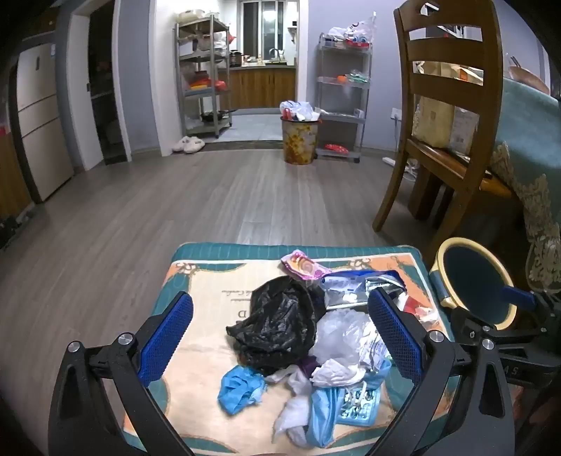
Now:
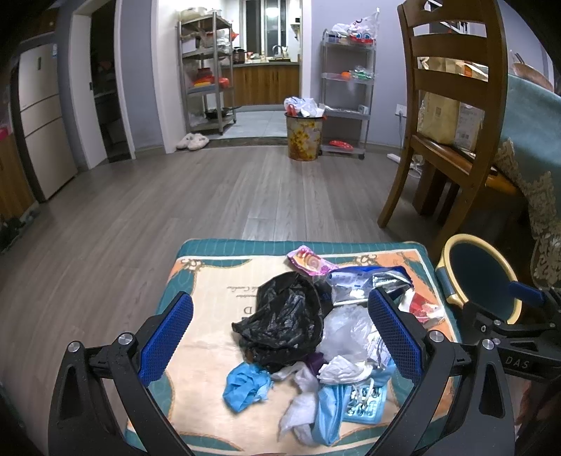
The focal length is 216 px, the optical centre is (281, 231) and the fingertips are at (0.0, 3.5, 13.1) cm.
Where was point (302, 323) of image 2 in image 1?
[295, 326]
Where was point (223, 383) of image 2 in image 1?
[218, 386]
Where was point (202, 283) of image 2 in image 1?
[196, 286]
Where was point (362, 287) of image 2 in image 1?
[355, 291]
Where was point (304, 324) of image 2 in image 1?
[297, 327]
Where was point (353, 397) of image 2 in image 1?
[347, 400]
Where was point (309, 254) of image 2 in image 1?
[302, 259]
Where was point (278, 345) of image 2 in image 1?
[272, 348]
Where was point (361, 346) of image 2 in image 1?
[353, 349]
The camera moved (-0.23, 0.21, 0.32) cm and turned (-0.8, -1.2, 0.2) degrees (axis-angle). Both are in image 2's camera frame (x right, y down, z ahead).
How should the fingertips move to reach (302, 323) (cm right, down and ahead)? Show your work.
Match in image 1: (295, 326)
Lens distortion: small
Corrected for the turn = (295, 326) rotated by (0.8, 1.2, -0.2) degrees = (300, 323)
Disparity in x = 300 - 302 = -2 px, too small to triangulate
Estimated depth ~ 23.3 cm
Right of the camera ~ 2.4 cm
Down from the camera ~ 10.5 cm
Offset = (right, down, depth) - fingertips = (2.4, 10.5, 23.3) - (0.0, 3.5, 13.1) = (2.4, 7.0, 10.2) cm
Between the fingers? no
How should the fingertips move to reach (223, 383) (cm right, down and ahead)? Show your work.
Match in image 1: (218, 386)
Lens distortion: too large to triangulate
Estimated depth ~ 22.0 cm
Right of the camera ~ -7.4 cm
Down from the camera ~ 19.5 cm
Offset = (right, down, depth) - fingertips = (-7.4, 19.5, 22.0) - (0.0, 3.5, 13.1) = (-7.4, 16.0, 8.9) cm
Between the fingers? no
